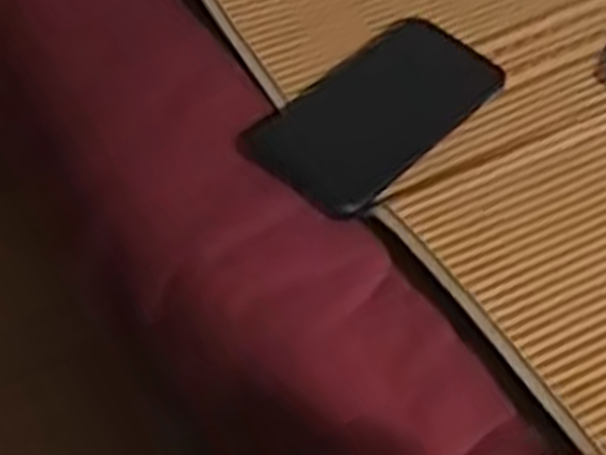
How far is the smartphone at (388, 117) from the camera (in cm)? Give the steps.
Opposite edges: (288, 187), (456, 37)
Real size across the line of sight ≈ 13.8 cm
Size in the image = √((456 − 288)² + (187 − 37)²) = 225 px
Focal length ≈ 1120 px
Distance = focal length × real size / size in the image = 1120 × 13.8 / 225 = 68.7 cm
